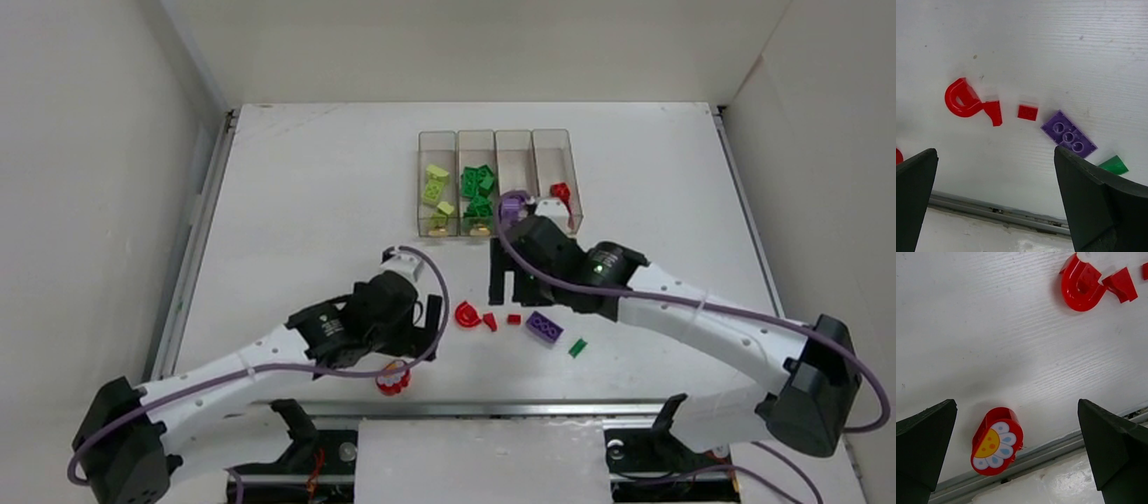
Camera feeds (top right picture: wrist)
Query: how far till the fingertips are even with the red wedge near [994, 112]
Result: 10.3 centimeters.
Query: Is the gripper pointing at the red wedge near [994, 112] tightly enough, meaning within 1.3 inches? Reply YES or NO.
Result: NO
